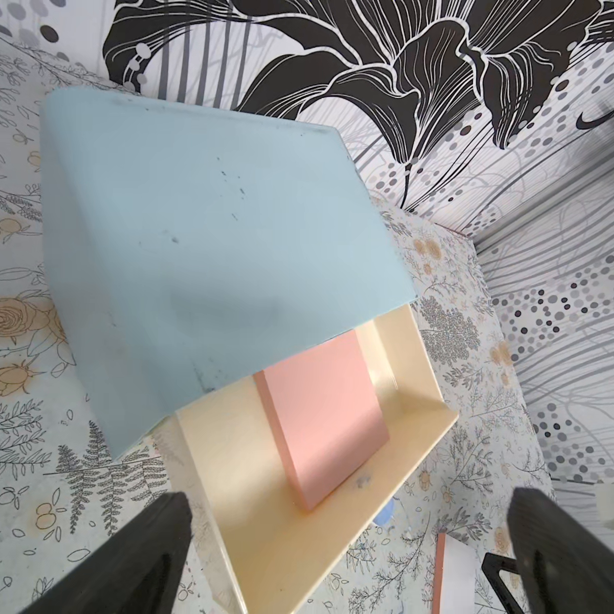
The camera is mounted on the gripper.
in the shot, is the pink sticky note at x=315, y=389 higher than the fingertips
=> Yes.
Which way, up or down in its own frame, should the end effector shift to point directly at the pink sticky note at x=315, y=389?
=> In the tool frame, pointing straight at the pink sticky note at x=315, y=389 requires the gripper to move down.
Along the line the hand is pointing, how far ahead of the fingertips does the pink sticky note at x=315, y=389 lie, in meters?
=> Ignoring sideways offset, the pink sticky note at x=315, y=389 is ahead of the fingertips along the approach axis by 0.103 m.
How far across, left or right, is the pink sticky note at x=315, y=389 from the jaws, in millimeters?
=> Compared with the fingertips, the pink sticky note at x=315, y=389 sits off to the side by 17 mm left.
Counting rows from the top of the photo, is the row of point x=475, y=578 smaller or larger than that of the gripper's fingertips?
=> The row number is larger for point x=475, y=578.
